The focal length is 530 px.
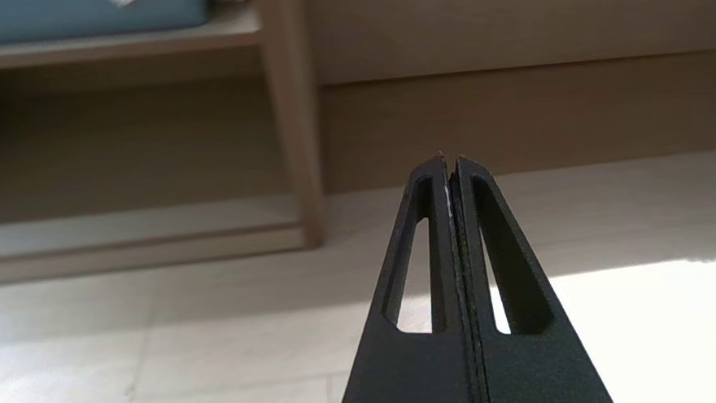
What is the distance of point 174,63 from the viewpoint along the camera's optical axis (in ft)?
4.03

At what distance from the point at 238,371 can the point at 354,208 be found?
373mm

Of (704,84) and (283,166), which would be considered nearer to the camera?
(283,166)

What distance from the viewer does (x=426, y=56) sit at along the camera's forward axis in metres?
1.29

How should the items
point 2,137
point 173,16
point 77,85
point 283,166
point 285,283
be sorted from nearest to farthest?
point 173,16 → point 285,283 → point 283,166 → point 2,137 → point 77,85

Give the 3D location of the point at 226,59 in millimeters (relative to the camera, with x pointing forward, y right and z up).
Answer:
(1236, -296, 327)

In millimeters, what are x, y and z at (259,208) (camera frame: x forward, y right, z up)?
(958, -171, -12)

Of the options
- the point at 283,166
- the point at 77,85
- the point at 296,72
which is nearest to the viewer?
the point at 296,72

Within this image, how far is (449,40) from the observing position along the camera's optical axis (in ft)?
4.15

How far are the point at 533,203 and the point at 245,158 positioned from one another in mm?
572

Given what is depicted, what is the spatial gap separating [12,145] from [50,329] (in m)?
0.45

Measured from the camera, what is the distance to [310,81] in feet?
3.36

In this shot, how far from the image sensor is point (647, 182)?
1.02 metres

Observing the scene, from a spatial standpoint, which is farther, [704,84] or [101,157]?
[704,84]

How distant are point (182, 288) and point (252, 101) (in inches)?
17.96

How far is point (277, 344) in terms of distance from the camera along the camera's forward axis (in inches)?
33.37

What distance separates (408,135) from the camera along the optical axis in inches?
46.71

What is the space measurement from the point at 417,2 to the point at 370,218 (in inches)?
20.87

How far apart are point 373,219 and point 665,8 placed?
0.92m

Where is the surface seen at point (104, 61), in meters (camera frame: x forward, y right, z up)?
(1.228, -0.562, 0.314)

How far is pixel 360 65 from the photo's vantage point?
1300mm

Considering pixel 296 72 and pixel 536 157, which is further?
pixel 536 157

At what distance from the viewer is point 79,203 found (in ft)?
3.29
